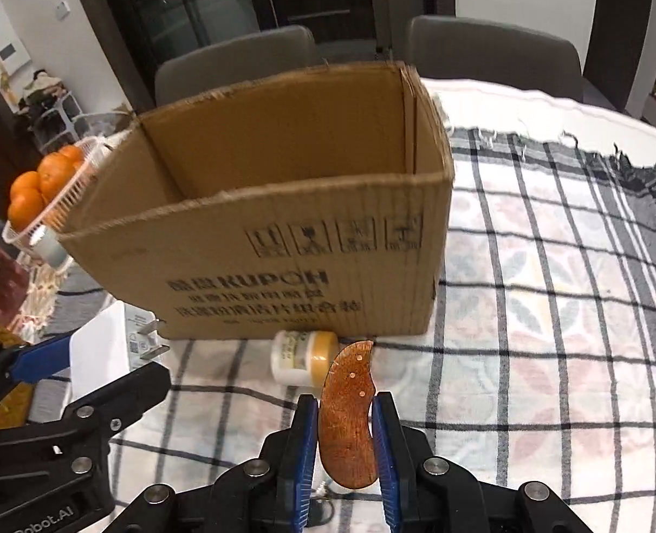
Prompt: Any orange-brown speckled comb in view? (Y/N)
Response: Y

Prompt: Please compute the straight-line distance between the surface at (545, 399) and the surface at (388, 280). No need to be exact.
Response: 16 centimetres

